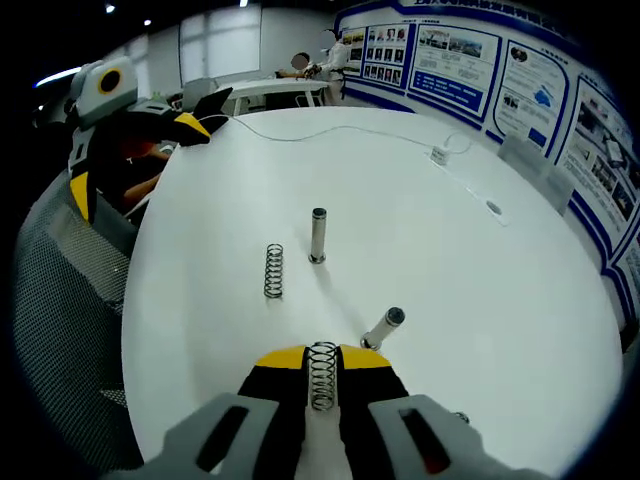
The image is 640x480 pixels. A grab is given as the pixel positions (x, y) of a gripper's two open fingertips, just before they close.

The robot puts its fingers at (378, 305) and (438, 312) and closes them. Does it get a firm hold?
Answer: No

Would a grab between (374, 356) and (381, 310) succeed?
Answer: Yes

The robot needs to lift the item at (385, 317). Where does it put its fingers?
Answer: [[364, 314], [399, 347]]

